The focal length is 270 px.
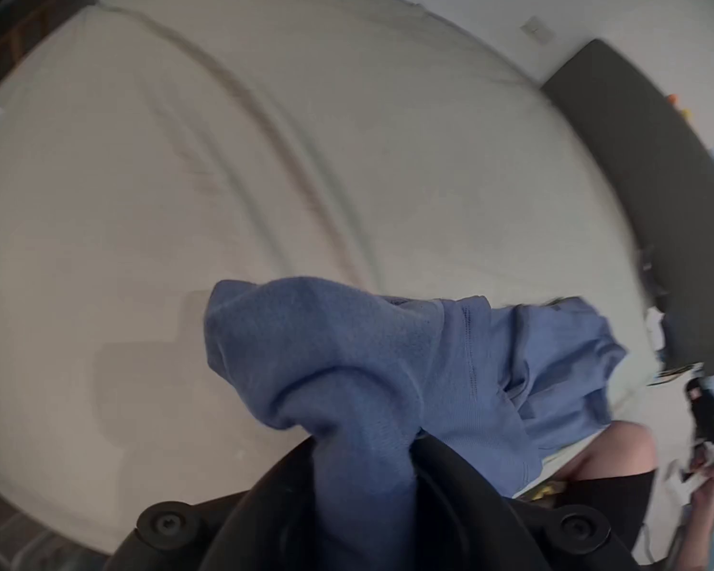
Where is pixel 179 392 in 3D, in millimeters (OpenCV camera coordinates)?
(-118, 68, 146)

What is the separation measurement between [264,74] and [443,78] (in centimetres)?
36.1

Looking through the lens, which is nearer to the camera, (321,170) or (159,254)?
(159,254)

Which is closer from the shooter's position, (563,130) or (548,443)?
(548,443)

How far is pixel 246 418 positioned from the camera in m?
0.16

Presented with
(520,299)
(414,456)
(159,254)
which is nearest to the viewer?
(414,456)

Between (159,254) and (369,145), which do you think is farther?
(369,145)

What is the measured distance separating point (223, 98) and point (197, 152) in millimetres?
87

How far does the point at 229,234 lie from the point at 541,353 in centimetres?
30.0

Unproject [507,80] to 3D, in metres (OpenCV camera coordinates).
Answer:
(0.487, -0.702, 0.652)

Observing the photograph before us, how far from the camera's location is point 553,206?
395mm

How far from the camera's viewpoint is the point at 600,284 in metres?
0.38

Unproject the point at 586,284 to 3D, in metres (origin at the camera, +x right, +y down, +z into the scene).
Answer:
(0.387, -0.006, 0.353)

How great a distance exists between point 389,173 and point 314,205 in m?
0.10

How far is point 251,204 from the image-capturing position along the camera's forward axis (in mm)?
203

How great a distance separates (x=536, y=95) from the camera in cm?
75.2

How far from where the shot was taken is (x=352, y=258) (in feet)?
0.71

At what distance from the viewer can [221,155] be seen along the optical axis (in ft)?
0.68

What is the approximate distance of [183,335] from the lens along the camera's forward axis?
0.521 feet

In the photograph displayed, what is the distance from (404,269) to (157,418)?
0.726ft

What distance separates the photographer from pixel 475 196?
1.003 ft

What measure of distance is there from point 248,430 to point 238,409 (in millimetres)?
15

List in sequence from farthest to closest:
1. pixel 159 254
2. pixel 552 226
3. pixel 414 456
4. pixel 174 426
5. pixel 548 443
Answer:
pixel 552 226
pixel 548 443
pixel 159 254
pixel 174 426
pixel 414 456
